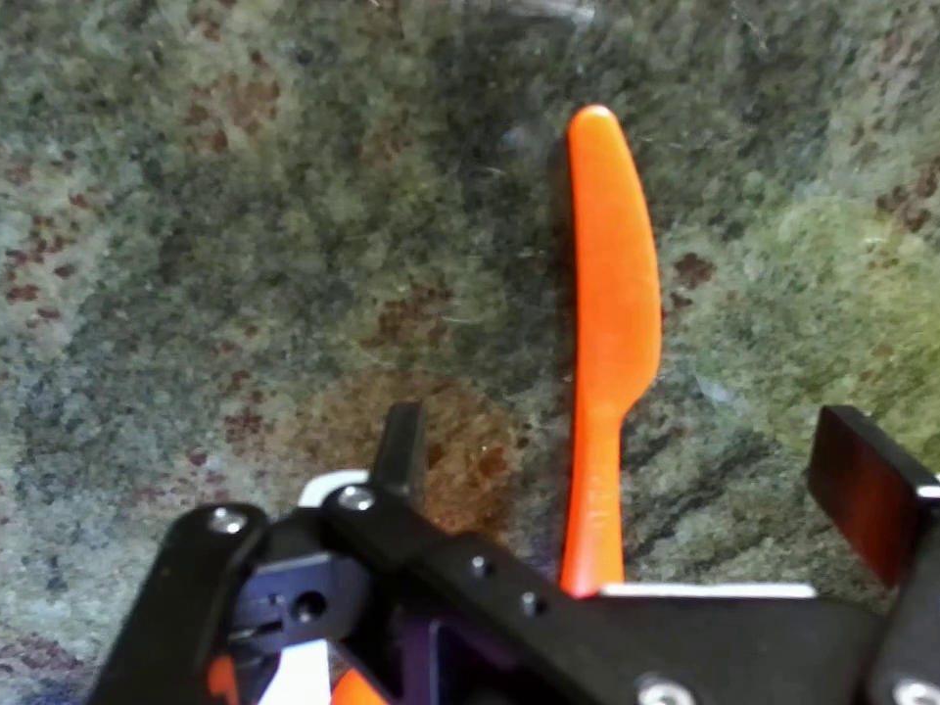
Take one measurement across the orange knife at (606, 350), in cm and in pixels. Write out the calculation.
Real size ≈ 2.3 cm
Endpoints: (576, 350), (661, 351)
Size in pixels = √((661 − 576)² + (351 − 350)²) = 85 px
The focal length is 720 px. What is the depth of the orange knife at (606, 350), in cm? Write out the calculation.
Depth = focal length × real size ÷ size in pixels = 720 × 2.3 ÷ 85 = 19.5 cm
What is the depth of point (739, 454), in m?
0.211
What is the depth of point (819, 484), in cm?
15.8
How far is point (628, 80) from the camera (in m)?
0.169
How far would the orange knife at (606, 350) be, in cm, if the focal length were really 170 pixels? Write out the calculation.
Depth = focal length × real size ÷ size in pixels = 170 × 2.3 ÷ 85 = 4.6 cm
